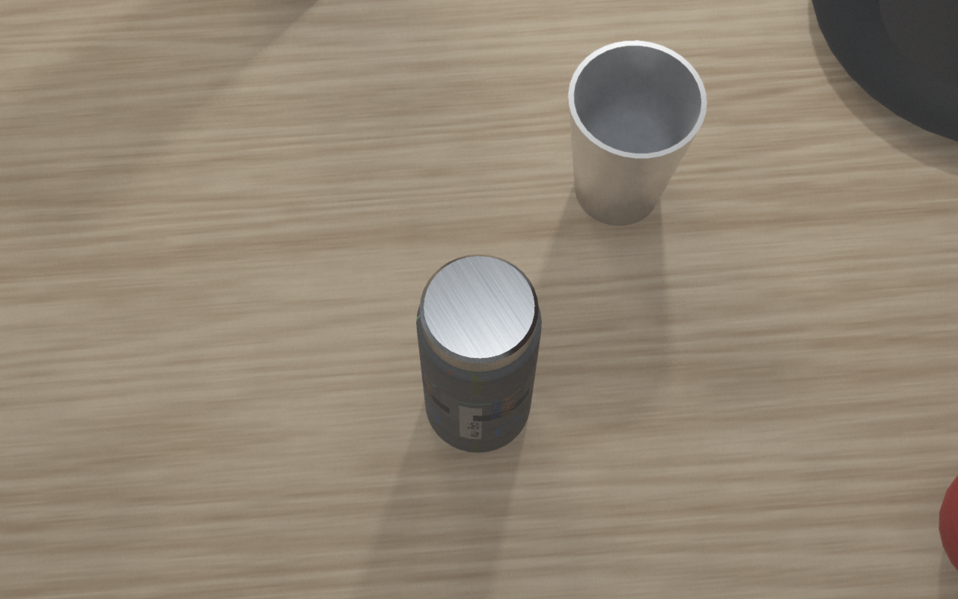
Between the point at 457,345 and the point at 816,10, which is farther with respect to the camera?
the point at 816,10

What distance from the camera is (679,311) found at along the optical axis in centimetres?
73.1

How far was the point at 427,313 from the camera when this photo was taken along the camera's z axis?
57.0cm

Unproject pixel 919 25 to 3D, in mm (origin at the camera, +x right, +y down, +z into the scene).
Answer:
(298, -186, 812)

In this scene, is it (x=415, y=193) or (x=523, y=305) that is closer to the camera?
(x=523, y=305)

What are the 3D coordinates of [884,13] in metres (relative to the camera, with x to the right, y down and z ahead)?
(0.275, -0.195, 0.816)

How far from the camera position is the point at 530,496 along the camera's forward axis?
2.246ft

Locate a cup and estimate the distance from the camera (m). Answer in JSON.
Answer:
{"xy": [634, 119], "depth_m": 0.741}

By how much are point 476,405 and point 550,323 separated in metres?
0.131

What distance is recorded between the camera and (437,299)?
57.3 cm

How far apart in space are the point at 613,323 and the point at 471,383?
171 mm

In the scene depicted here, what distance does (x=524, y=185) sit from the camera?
766 millimetres

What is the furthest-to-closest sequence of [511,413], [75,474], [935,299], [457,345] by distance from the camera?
[935,299] > [75,474] > [511,413] > [457,345]

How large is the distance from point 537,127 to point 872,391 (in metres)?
0.266

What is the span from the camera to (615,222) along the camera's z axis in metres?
0.749

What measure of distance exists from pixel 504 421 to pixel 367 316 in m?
0.129

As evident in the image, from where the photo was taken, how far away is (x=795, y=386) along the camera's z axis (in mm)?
712

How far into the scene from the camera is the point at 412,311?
0.730 metres
